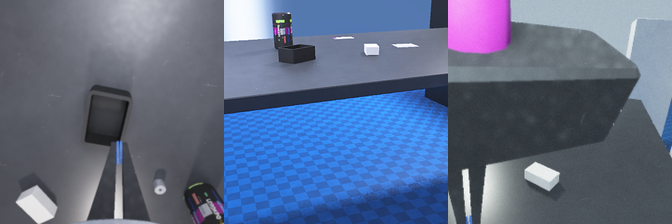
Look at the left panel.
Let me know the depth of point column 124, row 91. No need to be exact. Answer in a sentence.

In this image, the depth of point column 124, row 91 is roughly 11 inches.

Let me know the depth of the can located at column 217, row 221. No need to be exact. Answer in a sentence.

In this image, the depth of the can located at column 217, row 221 is roughly 11 inches.

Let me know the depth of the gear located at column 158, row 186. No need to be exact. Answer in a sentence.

In this image, the depth of the gear located at column 158, row 186 is roughly 13 inches.

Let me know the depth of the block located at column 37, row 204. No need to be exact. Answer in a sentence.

In this image, the depth of the block located at column 37, row 204 is roughly 14 inches.

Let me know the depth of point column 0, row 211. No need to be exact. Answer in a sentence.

In this image, the depth of point column 0, row 211 is roughly 15 inches.

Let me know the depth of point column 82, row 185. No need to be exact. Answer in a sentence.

In this image, the depth of point column 82, row 185 is roughly 14 inches.

